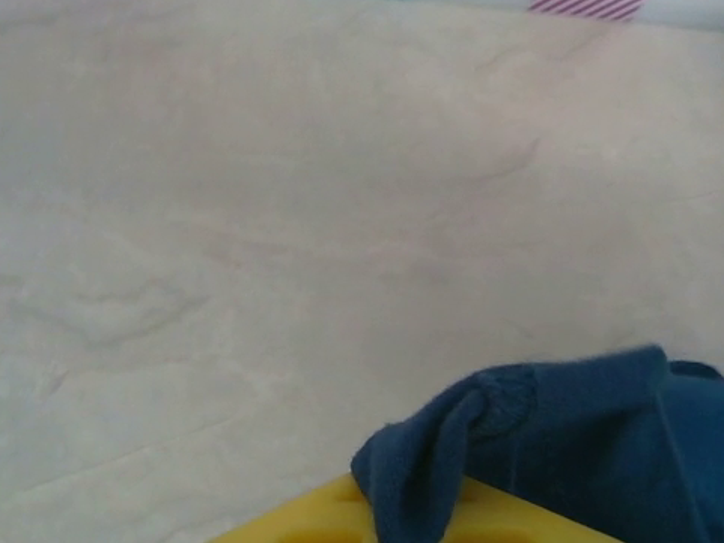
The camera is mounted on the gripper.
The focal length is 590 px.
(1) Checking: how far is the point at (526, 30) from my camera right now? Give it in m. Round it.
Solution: The depth of the point at (526, 30) is 0.43 m.
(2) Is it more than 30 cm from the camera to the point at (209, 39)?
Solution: Yep.
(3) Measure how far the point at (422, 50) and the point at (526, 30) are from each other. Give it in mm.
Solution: A straight line from the point at (422, 50) to the point at (526, 30) would be 85 mm long.
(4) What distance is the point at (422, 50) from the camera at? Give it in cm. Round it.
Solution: The distance between the lens and the point at (422, 50) is 42 cm.
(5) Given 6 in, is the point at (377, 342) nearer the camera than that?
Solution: Nope.
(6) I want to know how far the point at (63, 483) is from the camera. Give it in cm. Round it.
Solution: The estimated depth of the point at (63, 483) from the camera is 30 cm.
